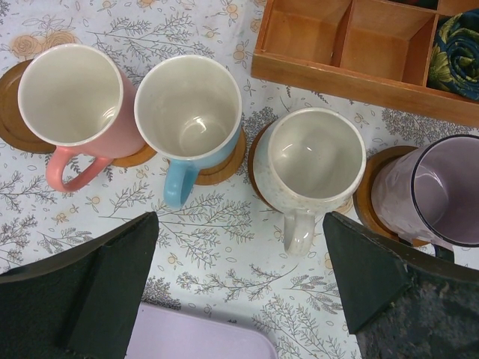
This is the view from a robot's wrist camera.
Question: Can you confirm the jaws are lined up with the blue cup to within 1 inch?
Answer: No

Question: The coaster at (16, 134), left or right of the fingertips, and how much? Roughly is fine.
Answer: For the coaster at (16, 134): 10 inches left.

Question: gap between jaw tips and the wooden compartment box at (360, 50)? Roughly is fine.
Answer: I'd put it at 11 inches.

Question: What's the forward offset of the blue cup from the fingertips along the tool axis? Roughly is fine.
Answer: Still 6 inches.

Question: How far does the hand need to go straight ahead to be even with the coaster at (16, 134)? Roughly is fine.
Answer: Approx. 6 inches.

